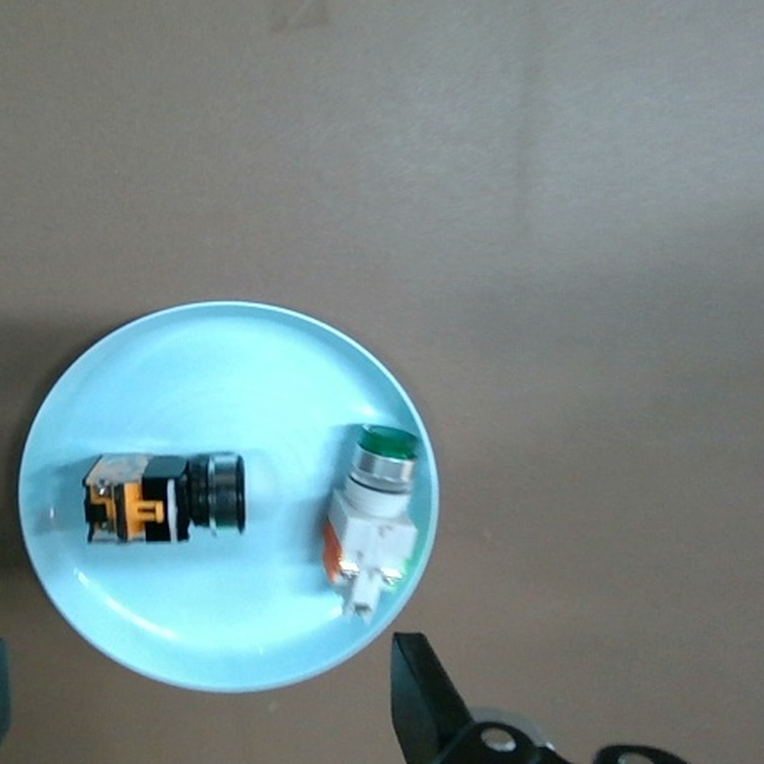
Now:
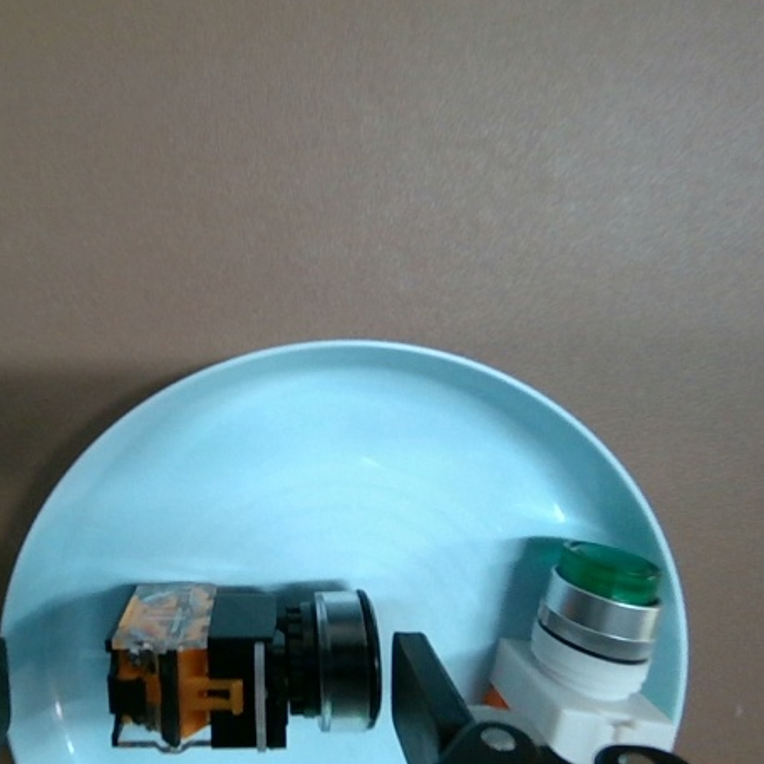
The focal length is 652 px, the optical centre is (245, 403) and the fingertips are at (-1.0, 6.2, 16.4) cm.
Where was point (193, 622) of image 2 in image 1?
[135, 471]
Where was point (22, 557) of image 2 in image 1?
[31, 435]
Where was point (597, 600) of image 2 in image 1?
[377, 458]
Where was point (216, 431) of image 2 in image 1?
[150, 357]
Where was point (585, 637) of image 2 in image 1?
[371, 480]
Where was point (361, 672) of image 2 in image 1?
[231, 499]
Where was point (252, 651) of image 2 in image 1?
[166, 484]
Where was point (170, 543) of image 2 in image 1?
[123, 428]
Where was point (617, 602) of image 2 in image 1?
[389, 458]
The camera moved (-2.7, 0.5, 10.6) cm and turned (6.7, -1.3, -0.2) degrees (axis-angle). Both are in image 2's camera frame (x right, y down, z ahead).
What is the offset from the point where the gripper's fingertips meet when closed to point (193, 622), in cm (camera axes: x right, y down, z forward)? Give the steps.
In image 1: (135, 471)
Lens distortion: small
With the camera's turn undone = (135, 471) rotated by (-6.7, 1.3, 0.2) degrees = (148, 549)
Shift in y = 549 - 622 = -73 px
Pixels from centre = 549 - 403 = 146 px
Depth = (focal length * move down - pixels from centre * move ahead) / shift = (652 * 0.5 - 146 * 10.6) / (-73) = (326 - 1547.6) / (-73) = -1221.6 / (-73) = 16.7 cm
Right of the camera = (x - centre x) * depth / focal length = (193 - 245) * 16.7 / 652 = -1.3 cm
Down from the camera = (y - centre y) * depth / focal length = (622 - 403) * 16.7 / 652 = 5.6 cm
From the fingertips = (right, down, depth) - fingertips = (-1.3, 5.6, 16.7) - (-1.0, 6.2, 16.4) = (-0.3, -0.6, 0.3) cm
Would the fingertips close on that exact spot? yes
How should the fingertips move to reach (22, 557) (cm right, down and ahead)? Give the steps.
In image 1: (31, 435)
Lens distortion: small
With the camera's turn undone = (31, 435) rotated by (-6.7, 1.3, 0.2) degrees = (44, 511)
Shift in y = 511 - 557 = -46 px
Pixels from centre = 511 - 403 = 108 px
Depth = (focal length * move down - pixels from centre * move ahead) / shift = (652 * 0.5 - 108 * 10.6) / (-46) = (326 - 1144.8) / (-46) = -818.8 / (-46) = 17.8 cm
Right of the camera = (x - centre x) * depth / focal length = (22 - 245) * 17.8 / 652 = -6.1 cm
Down from the camera = (y - centre y) * depth / focal length = (557 - 403) * 17.8 / 652 = 4.2 cm
From the fingertips = (right, down, depth) - fingertips = (-6.1, 4.2, 17.8) - (-1.0, 6.2, 16.4) = (-5.1, -2.0, 1.4) cm
Would the fingertips close on that exact spot? no
